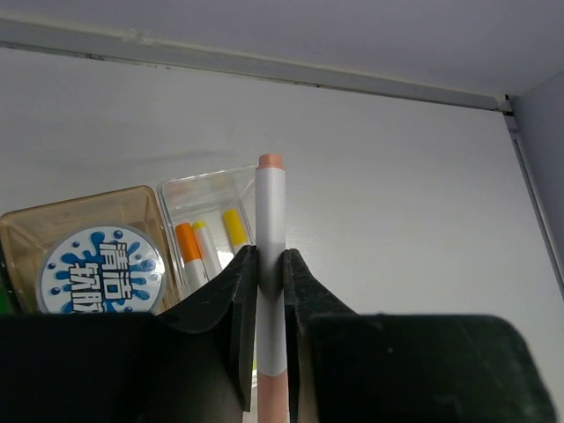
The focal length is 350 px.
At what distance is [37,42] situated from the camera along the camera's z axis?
282 millimetres

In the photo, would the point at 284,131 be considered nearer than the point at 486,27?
Yes

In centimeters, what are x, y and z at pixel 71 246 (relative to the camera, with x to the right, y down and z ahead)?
(-11.3, 1.6, 18.1)

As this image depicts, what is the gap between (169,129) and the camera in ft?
0.977

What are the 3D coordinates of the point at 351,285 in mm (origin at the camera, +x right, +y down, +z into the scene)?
(63, 65, 323)

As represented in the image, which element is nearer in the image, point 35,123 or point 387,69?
point 35,123

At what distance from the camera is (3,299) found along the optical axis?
0.174 m

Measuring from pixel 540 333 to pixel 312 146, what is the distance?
1.136 ft

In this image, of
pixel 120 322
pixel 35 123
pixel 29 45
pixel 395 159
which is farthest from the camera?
pixel 395 159

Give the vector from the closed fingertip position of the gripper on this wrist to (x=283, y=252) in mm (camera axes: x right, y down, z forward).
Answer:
(5, -1, 0)

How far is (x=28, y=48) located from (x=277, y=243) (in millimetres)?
284

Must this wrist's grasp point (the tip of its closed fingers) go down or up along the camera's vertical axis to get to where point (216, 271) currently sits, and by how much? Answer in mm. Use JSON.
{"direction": "down", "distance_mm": 27}

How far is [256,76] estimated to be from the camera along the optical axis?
35.3 centimetres

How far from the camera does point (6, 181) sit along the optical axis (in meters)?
0.241

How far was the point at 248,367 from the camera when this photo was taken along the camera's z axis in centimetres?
11.1

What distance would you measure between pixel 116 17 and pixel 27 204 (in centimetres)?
18.0

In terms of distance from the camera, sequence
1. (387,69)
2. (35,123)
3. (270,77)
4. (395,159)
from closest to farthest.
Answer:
(35,123) → (270,77) → (395,159) → (387,69)

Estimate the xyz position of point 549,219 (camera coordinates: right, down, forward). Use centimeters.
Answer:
(37.9, 0.5, 48.7)

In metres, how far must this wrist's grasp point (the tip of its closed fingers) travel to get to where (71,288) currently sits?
0.109

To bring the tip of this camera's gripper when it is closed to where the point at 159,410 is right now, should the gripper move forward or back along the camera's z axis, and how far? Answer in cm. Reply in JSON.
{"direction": "back", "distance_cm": 10.4}

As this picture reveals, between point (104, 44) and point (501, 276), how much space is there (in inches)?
18.98

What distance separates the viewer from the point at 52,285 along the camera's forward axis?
173 millimetres

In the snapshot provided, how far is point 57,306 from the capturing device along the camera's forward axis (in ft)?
0.563

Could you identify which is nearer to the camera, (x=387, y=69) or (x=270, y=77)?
(x=270, y=77)

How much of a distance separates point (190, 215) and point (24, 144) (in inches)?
5.13

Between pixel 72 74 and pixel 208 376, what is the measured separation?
12.16 inches

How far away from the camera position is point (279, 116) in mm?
345
